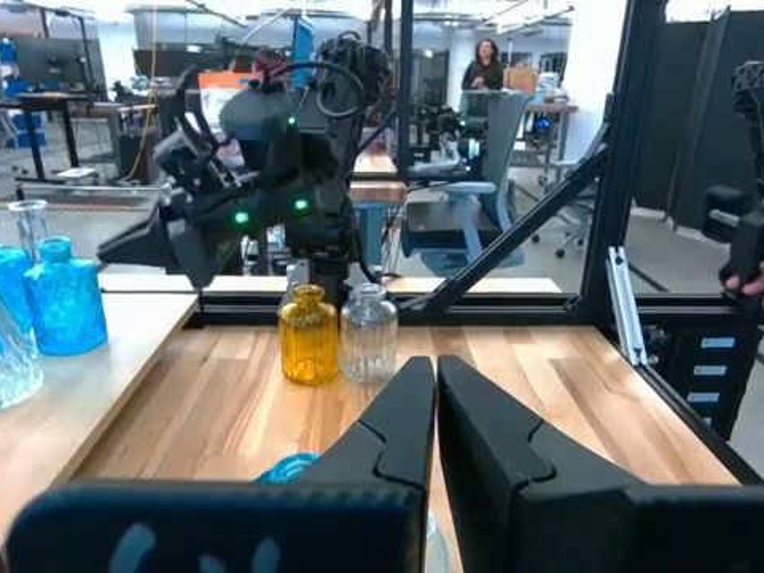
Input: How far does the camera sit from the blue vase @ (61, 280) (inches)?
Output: 19.2
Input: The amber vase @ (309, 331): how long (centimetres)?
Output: 10.5
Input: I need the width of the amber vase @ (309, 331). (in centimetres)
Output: 5.9
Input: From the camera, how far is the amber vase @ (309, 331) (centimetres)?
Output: 53.8
